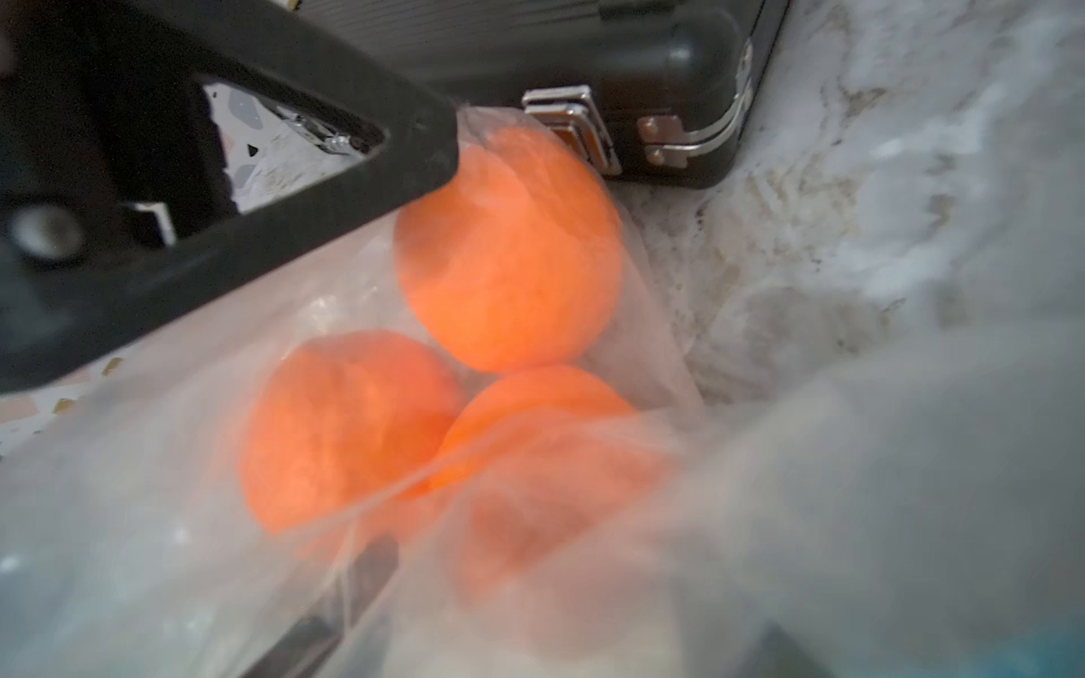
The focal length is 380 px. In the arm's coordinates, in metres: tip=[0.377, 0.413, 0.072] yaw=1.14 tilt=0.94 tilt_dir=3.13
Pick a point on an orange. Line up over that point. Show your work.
Orange: at (506, 243)
Spot straight below the gripper: (603, 536)
Gap right in the image ≈ -0.001 m
Gap up in the image ≈ 0.076 m
Image right, in the arm's axes = (cos(yaw), sin(yaw)) = (cos(1.14), sin(1.14)) = (0.418, 0.909)
Image up, in the arm's axes = (-sin(yaw), cos(yaw)) = (-0.909, 0.418)
Move = gap right * image right + gap up * image up = -0.001 * (0.418, 0.909) + 0.076 * (-0.909, 0.418) = (-0.070, 0.031) m
Target = tip + move = (0.377, 0.413) + (-0.070, 0.031) = (0.307, 0.444) m
Distance to move = sqrt((-0.070)^2 + 0.031^2) = 0.077 m
Lined up already (within 0.02 m)? 0.077 >= 0.02, so no
